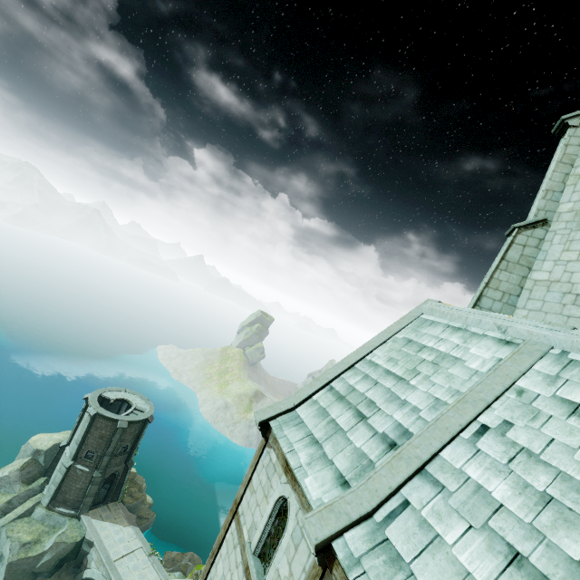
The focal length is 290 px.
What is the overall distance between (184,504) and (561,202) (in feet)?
212

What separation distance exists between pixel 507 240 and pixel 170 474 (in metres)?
65.3

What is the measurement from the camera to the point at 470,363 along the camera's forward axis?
7527 millimetres

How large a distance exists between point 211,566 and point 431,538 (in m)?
7.79

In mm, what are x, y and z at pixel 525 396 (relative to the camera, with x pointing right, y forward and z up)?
(4970, 6129, -2250)

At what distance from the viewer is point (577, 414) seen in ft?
17.6

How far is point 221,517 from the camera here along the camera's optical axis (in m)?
51.1

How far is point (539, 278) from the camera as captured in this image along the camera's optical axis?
954 centimetres

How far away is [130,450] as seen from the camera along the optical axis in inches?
1268

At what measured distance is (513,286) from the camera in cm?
996

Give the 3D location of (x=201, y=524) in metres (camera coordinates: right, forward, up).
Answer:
(-15.13, 49.66, -40.11)

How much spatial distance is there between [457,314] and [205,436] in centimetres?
6761

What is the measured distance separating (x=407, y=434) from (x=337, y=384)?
289 centimetres

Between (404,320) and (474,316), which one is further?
(404,320)

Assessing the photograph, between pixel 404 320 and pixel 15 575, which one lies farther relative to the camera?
pixel 15 575

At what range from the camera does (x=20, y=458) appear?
32.0 m

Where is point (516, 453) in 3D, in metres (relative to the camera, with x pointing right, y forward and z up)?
(4.11, 5.27, -2.97)

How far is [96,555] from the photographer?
87.6 feet

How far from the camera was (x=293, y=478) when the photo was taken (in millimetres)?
7062

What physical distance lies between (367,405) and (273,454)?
321 centimetres

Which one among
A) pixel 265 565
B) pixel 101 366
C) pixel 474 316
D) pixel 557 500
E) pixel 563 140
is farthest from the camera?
pixel 101 366

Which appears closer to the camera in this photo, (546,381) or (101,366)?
(546,381)

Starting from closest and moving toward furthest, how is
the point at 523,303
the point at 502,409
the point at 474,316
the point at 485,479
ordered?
1. the point at 485,479
2. the point at 502,409
3. the point at 474,316
4. the point at 523,303
